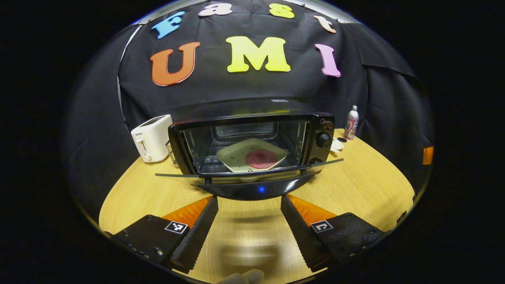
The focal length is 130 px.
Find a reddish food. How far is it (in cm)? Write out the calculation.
Location: (260, 158)
Endpoints: (245, 159), (277, 159)
Span in pixels = 277 - 245 = 32 px
Real span: about 7.0 cm
Depth = focal length * real span / span in pixels = 130 * 7.0 / 32 = 28.4 cm
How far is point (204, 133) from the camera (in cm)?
32.7
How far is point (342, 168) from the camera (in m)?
0.301
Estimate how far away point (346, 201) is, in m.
0.199
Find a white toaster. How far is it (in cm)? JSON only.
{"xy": [150, 133], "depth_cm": 30.5}
